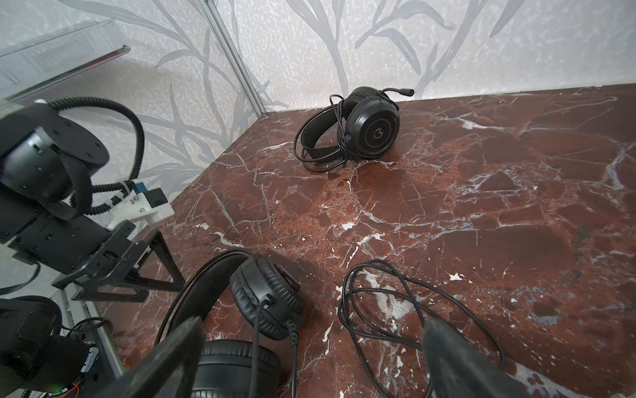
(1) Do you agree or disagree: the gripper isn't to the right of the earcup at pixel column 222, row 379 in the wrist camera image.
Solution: disagree
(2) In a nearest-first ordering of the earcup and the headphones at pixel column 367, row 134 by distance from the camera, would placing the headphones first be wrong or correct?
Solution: wrong
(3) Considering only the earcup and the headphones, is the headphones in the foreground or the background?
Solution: the background
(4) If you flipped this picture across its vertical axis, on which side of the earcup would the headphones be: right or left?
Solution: left
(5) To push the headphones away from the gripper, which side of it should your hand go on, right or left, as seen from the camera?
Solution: left
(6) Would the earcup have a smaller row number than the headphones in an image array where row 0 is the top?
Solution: no
